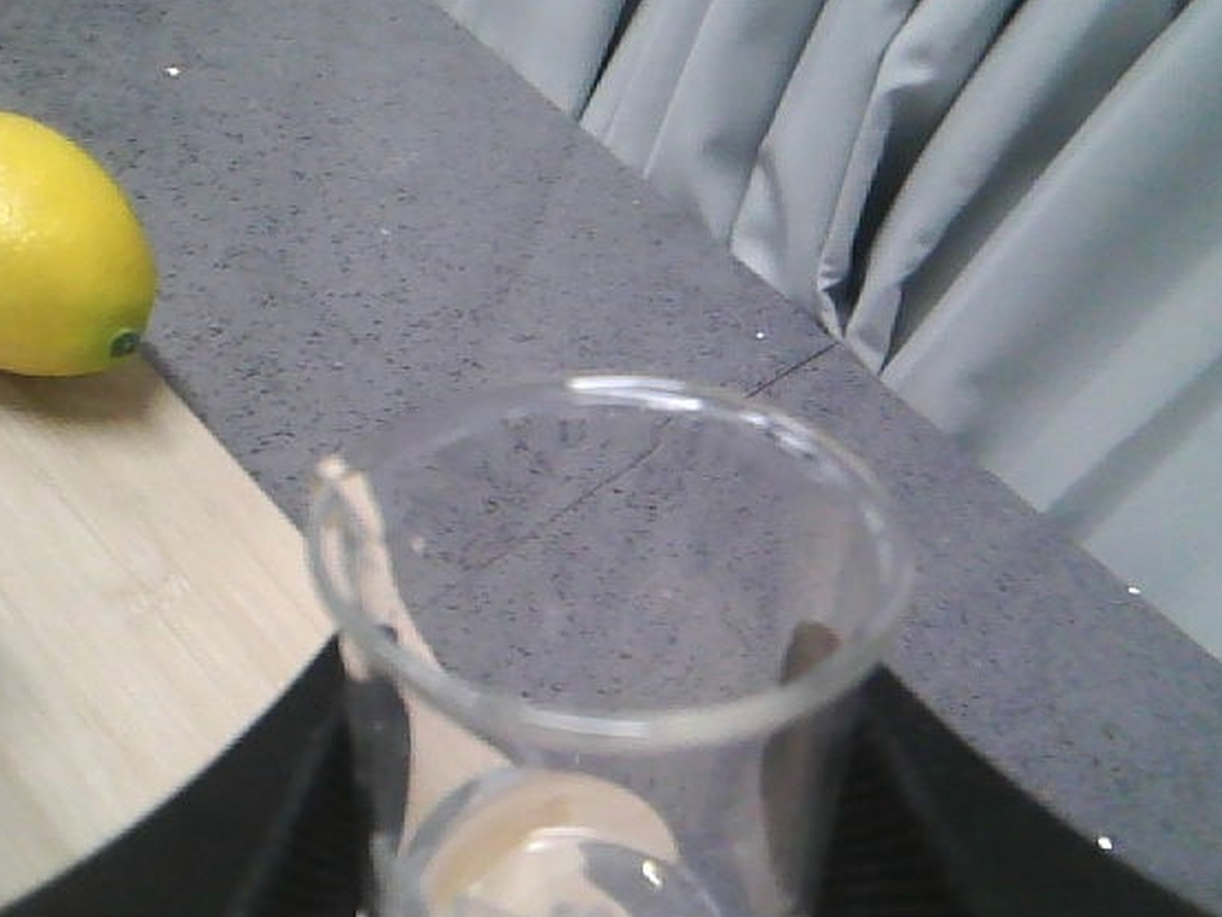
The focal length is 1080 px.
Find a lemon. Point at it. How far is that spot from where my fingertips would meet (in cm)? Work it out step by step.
Where the fingertips would meet: pixel (610, 703), depth ≈ 11.7 cm
Lemon: pixel (18, 246), depth ≈ 27.6 cm
Forward = object depth − fingertip depth = 27.6 − 11.7 = 15.9 cm
Right of the fingertips ≈ -14.9 cm
Down from the fingertips ≈ -7.3 cm
Distance = √(forward² + right² + down²) = √(15.9² + (-14.9)² + (-7.3)²) = 23.0 cm
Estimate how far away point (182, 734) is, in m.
0.262
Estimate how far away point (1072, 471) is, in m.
0.545
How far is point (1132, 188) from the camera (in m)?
0.474
